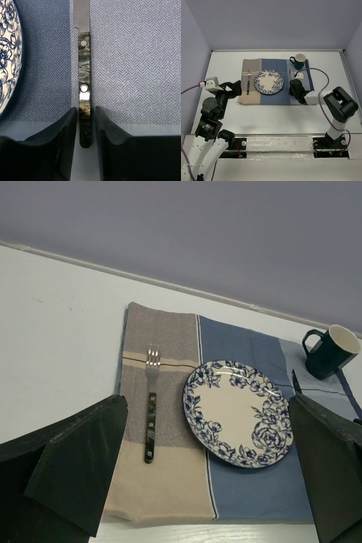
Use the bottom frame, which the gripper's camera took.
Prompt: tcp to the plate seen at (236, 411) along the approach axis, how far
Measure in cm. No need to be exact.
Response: 19 cm

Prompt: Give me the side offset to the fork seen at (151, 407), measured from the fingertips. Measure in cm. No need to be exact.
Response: left by 10 cm

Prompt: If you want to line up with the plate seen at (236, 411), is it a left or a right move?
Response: right

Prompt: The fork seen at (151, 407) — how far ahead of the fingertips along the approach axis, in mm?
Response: 162 mm

